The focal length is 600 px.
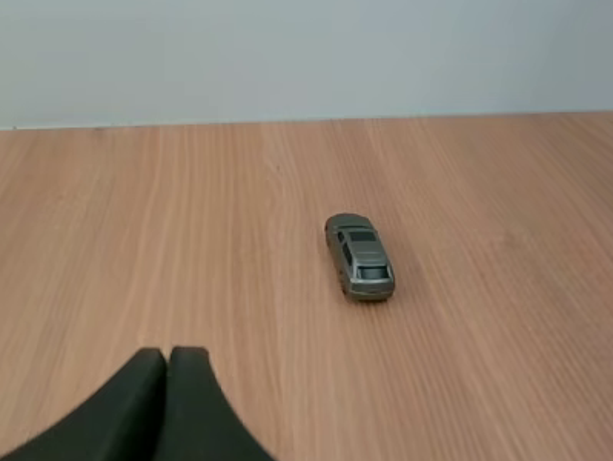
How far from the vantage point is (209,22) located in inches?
17.05

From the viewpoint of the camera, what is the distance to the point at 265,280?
1.083 feet

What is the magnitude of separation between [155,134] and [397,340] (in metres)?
0.26

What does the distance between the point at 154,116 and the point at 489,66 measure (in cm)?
27.0

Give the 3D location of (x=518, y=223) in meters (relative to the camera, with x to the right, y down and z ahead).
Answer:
(0.129, -0.005, 0.383)

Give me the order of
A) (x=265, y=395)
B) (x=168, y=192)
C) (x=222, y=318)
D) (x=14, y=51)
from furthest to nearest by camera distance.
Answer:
(x=14, y=51)
(x=168, y=192)
(x=222, y=318)
(x=265, y=395)

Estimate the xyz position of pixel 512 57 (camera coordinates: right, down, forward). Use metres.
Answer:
(0.159, -0.135, 0.480)

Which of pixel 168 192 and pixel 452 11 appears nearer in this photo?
pixel 168 192

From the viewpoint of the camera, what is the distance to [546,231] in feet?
1.24

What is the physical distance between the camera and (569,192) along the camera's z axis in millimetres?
414

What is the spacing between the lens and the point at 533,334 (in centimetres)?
30.9

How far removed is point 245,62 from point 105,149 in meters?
0.13

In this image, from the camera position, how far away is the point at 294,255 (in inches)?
13.72

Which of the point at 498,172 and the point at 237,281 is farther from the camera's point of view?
the point at 498,172

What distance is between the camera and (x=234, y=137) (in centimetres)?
46.0

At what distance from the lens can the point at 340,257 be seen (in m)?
0.33

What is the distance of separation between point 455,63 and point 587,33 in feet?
0.33

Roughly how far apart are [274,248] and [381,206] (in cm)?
8.2

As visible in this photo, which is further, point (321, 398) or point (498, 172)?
point (498, 172)

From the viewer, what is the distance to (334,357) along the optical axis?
28.9cm

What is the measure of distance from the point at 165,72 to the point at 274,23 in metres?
0.09

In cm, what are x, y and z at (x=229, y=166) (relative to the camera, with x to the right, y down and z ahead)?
(-5.6, -4.6, 42.6)

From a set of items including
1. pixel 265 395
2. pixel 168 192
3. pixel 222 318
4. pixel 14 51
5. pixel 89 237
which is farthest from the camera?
pixel 14 51
